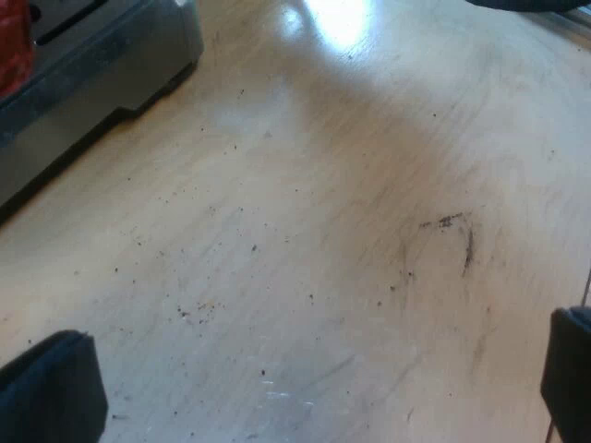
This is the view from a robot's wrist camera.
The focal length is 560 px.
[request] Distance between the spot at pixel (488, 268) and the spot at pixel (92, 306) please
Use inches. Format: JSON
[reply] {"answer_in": 8.3}
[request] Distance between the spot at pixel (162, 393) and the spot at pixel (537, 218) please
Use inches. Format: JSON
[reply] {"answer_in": 9.6}
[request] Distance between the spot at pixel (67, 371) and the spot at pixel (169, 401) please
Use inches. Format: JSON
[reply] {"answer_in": 5.7}
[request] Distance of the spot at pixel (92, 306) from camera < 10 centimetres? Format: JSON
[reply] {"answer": false}
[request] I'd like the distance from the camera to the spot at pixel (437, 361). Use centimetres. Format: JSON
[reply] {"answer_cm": 27.8}
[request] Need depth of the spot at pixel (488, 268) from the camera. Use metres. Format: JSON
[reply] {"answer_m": 0.318}
